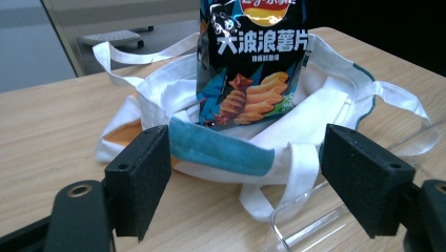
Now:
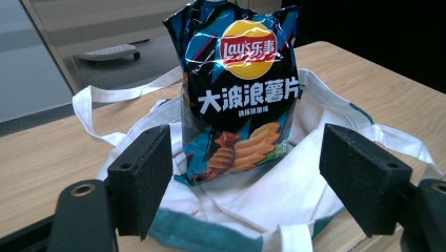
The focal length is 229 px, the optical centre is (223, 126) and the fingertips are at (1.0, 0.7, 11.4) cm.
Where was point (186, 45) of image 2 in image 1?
out of view
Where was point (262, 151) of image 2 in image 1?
[271, 100]
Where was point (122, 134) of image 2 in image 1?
[141, 79]
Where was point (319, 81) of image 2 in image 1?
[325, 44]
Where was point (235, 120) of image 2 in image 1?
[248, 64]
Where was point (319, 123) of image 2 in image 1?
[323, 85]
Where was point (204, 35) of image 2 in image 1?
out of view
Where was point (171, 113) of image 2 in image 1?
[185, 70]
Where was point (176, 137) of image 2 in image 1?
[188, 93]
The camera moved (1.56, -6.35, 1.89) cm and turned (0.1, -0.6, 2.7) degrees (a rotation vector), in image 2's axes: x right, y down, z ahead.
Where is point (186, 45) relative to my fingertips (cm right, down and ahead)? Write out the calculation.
Same point in image 1: out of view, so can't triangulate
Estimated depth ≈ 21.2 cm
Right of the camera = (x - centre x) × depth / focal length = (186 - 223) × 21.2 / 229 = -3.4 cm
Down from the camera = (y - centre y) × depth / focal length = (45 - 126) × 21.2 / 229 = -7.5 cm
Offset = (right, down, depth) - fingertips = (-3.4, -7.5, 21.2) - (1.0, 0.7, 11.4) = (-4.4, -8.2, 9.8) cm
Is that point where the fingertips would close? no
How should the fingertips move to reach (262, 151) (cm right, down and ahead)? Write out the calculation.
Same point in image 1: (271, 100)
Lens distortion: small
With the camera's turn undone = (271, 100) rotated by (-0.1, 0.6, -2.7) degrees = (272, 98)
Shift in y = 98 - 151 = -53 px
Pixels from centre = 98 - 126 = -28 px
Depth = (focal length × move down - pixels from centre × move ahead) / shift = (229 × (-6.35) - (-28) × 1.89) / (-53) = (-1454.15 - (-52.92)) / (-53) = -1401.23 / (-53) = 26.4 cm
Right of the camera = (x - centre x) × depth / focal length = (262 - 223) × 26.4 / 229 = 4.5 cm
Down from the camera = (y - centre y) × depth / focal length = (151 - 126) × 26.4 / 229 = 2.9 cm
Offset = (right, down, depth) - fingertips = (4.5, 2.9, 26.4) - (1.0, 0.7, 11.4) = (3.5, 2.2, 15.0) cm
Is that point where the fingertips would close? no
